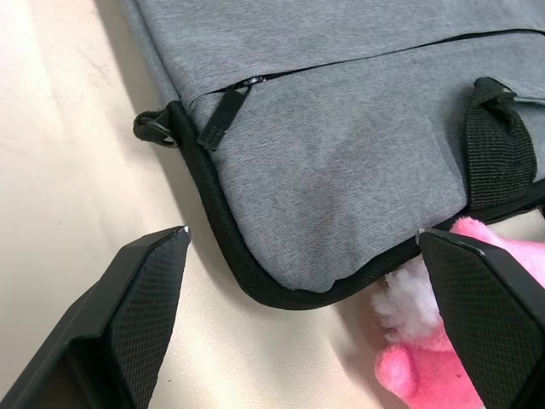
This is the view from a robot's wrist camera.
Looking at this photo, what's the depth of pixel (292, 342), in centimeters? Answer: ~14.5 cm.
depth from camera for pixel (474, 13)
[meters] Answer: ~0.223 m.
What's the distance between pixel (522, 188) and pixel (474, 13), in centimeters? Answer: ~13.1 cm.
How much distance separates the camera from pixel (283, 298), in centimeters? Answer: ~13.0 cm.
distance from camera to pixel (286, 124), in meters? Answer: ~0.142 m.
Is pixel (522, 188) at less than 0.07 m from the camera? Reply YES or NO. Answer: NO.
